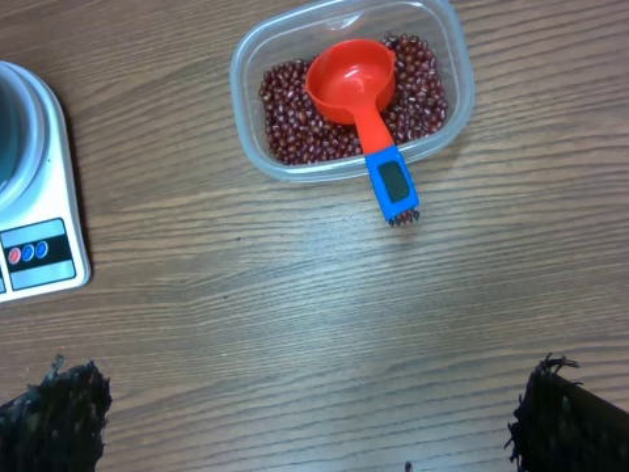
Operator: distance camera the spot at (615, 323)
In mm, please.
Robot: approximately 312 mm
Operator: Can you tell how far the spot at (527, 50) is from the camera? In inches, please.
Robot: approximately 13.1 in
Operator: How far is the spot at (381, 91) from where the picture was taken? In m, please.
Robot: approximately 0.289 m
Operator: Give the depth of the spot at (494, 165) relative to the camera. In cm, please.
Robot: approximately 33.3 cm
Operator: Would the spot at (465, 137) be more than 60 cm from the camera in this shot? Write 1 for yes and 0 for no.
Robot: 0
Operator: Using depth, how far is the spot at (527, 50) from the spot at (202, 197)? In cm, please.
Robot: approximately 29.4 cm
